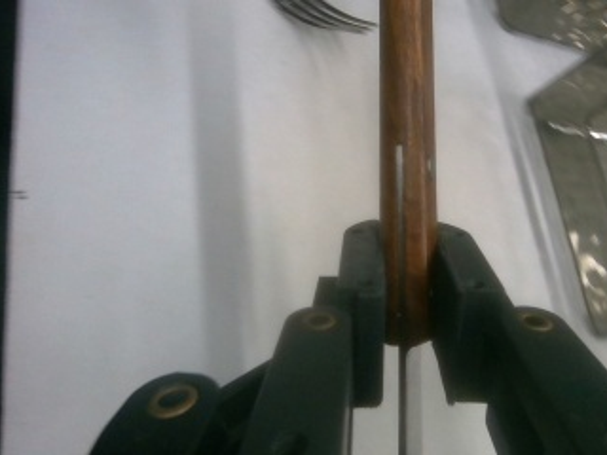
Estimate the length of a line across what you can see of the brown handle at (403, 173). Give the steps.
Physical size ≈ 1.1 cm
Edges: (381, 173), (432, 173)
Size in pixels = 432 - 381 = 51 px
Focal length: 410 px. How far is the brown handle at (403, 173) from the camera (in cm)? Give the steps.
Distance = focal length · physical size / size in pixels = 410 · 1.1 / 51 = 8.8 cm
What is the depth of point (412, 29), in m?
0.09
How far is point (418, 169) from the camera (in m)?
0.09
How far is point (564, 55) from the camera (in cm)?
29.7
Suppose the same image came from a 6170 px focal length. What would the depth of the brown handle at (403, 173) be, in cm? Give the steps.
Distance = focal length · physical size / size in pixels = 6170 · 1.1 / 51 = 133.1 cm
